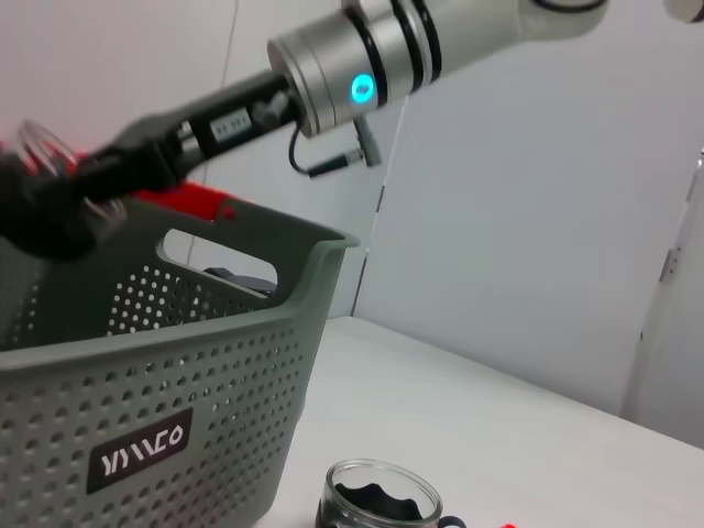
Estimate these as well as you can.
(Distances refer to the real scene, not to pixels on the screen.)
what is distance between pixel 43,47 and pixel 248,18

22.5 cm

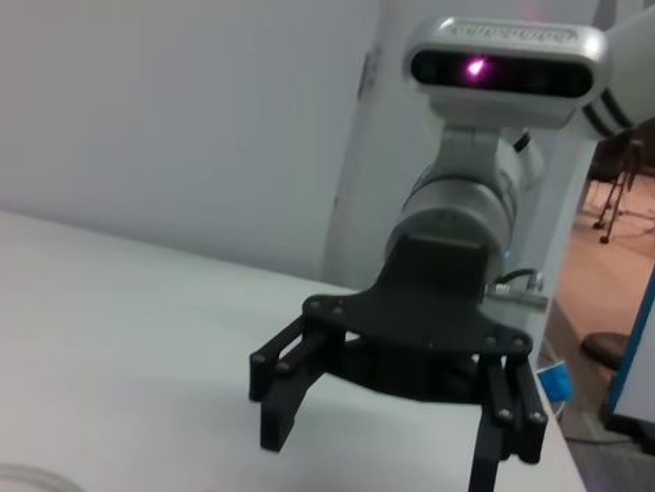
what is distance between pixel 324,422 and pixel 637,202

421.5 cm

